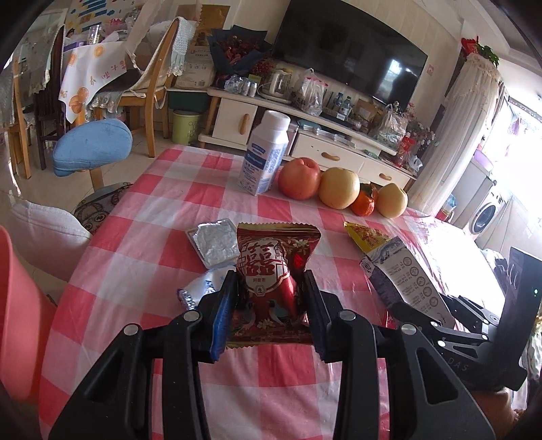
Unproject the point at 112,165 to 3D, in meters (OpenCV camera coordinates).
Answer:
(-1.001, -0.369, 0.989)

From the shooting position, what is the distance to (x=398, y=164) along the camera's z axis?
1468 millimetres

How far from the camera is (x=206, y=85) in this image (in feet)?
3.743

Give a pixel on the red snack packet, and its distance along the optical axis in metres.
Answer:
(274,281), 0.096 metres

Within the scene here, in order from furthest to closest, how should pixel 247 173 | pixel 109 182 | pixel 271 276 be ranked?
pixel 109 182
pixel 247 173
pixel 271 276

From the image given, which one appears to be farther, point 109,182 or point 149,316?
point 109,182

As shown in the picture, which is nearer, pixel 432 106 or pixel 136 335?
pixel 136 335

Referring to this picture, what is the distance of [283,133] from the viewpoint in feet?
0.942

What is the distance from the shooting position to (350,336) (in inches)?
2.45

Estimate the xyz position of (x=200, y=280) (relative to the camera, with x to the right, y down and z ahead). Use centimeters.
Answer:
(-6.6, 5.2, 18.0)

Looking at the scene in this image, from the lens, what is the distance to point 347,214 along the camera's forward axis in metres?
0.394

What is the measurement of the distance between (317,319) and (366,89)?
5.890 ft

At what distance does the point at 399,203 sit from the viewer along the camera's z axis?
0.404 metres

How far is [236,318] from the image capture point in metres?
0.101

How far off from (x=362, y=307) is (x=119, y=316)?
0.275 meters

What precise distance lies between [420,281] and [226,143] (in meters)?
1.385

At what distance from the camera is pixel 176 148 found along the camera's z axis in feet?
1.301

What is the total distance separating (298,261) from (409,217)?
53.2cm
